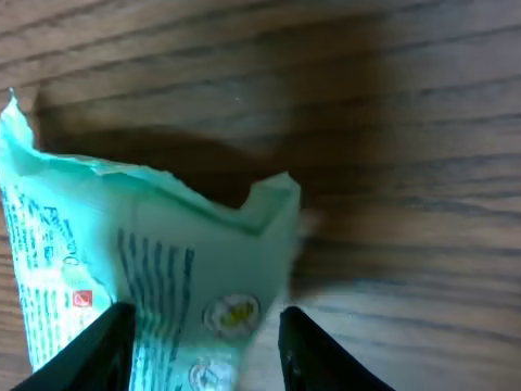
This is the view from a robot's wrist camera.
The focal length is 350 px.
planar fingertip move to the teal packet:
0.6 inches left, 0.7 inches up
distance from camera to the teal packet:
3.5 inches
